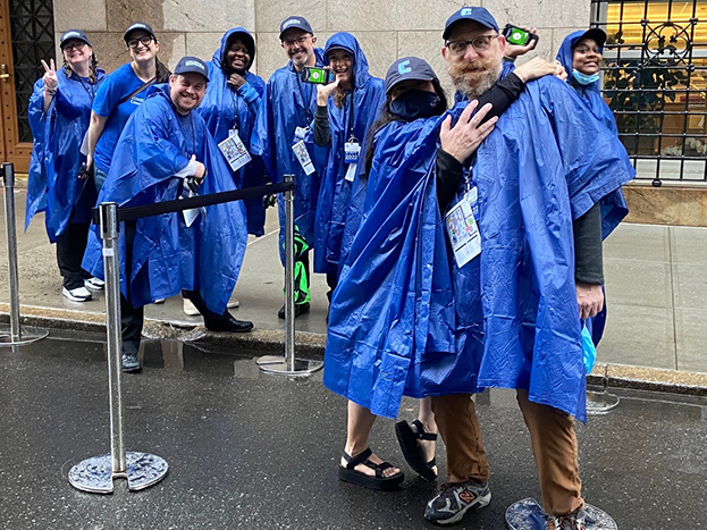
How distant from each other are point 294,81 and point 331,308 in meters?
2.76

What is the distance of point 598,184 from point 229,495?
1835mm

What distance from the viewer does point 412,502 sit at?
3663mm

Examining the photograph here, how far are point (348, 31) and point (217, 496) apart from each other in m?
7.19

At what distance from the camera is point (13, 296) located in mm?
5848

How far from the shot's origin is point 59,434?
435 cm

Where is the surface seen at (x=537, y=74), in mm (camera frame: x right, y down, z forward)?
(578, -600, 3023)

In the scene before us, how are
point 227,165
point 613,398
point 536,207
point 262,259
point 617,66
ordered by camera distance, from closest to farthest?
point 536,207, point 613,398, point 227,165, point 262,259, point 617,66

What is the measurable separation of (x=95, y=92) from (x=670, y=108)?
19.3 ft

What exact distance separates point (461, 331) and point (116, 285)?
145cm

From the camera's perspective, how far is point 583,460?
409 cm

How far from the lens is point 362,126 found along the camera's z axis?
5600mm

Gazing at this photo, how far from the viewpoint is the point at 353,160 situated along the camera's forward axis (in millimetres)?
5531

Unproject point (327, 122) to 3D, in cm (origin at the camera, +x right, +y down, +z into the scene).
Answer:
(-15, -83, 558)

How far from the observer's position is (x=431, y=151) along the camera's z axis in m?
3.19

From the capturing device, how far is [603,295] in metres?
3.09

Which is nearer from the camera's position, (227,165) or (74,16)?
(227,165)

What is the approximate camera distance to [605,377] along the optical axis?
499 centimetres

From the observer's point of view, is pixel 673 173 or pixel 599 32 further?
pixel 673 173

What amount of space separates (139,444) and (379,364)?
60.8 inches

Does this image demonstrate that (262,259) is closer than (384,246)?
No

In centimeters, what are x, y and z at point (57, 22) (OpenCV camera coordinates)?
(-332, -272, 1079)

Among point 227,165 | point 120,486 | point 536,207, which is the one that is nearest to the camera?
point 536,207
